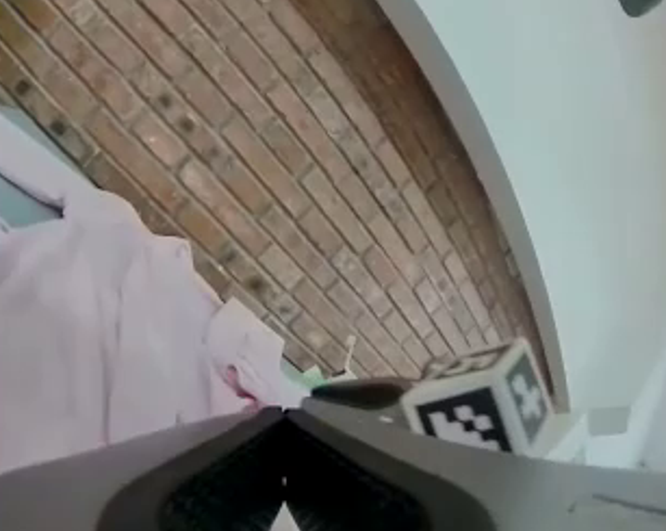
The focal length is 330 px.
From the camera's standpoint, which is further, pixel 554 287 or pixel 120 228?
pixel 554 287

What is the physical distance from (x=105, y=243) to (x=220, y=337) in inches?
9.23

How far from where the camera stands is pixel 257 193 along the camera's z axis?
2.092 ft

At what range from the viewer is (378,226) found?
0.777m

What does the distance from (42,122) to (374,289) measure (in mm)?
813

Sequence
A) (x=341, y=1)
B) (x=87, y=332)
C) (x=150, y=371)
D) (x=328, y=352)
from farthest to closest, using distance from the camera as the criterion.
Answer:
1. (x=328, y=352)
2. (x=341, y=1)
3. (x=150, y=371)
4. (x=87, y=332)

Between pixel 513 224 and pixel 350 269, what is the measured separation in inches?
18.04

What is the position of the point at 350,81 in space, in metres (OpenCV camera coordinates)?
(0.046, -0.390, 0.642)

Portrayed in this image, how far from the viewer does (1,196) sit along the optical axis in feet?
0.752

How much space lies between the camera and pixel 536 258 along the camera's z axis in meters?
0.859

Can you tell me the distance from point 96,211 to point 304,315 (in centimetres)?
50.4

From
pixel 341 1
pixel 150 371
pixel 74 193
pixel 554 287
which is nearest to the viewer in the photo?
pixel 150 371

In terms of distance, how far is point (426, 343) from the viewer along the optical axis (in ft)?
3.192

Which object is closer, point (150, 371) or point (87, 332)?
point (87, 332)

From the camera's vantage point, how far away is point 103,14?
409 millimetres

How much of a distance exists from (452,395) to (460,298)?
0.829 metres

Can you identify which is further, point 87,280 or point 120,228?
point 120,228

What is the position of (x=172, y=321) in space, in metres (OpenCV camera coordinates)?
(-0.203, 0.074, 0.382)

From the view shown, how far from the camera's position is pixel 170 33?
1.553ft

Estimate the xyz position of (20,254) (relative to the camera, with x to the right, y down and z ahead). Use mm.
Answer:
(-253, -7, 195)

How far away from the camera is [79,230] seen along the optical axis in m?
0.308

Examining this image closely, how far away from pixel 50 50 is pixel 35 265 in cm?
50.3

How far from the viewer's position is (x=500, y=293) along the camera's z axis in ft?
3.436
